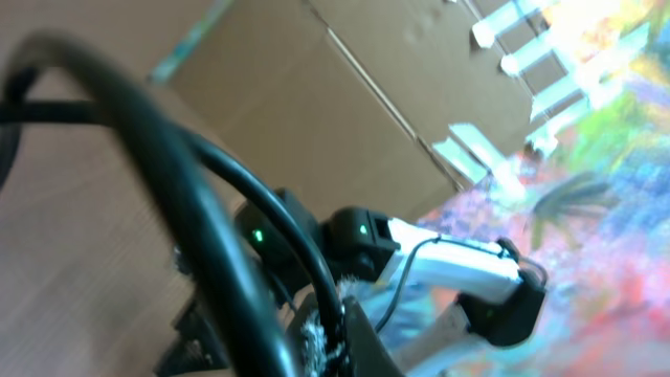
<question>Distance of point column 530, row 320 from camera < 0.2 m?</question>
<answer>no</answer>
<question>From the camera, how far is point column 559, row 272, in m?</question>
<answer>1.079</answer>
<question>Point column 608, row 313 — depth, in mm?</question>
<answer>1114</answer>
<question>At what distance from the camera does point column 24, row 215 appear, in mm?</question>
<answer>458</answer>
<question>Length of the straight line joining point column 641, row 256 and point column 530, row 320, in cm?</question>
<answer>93.4</answer>
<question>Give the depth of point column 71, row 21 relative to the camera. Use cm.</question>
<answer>51.4</answer>
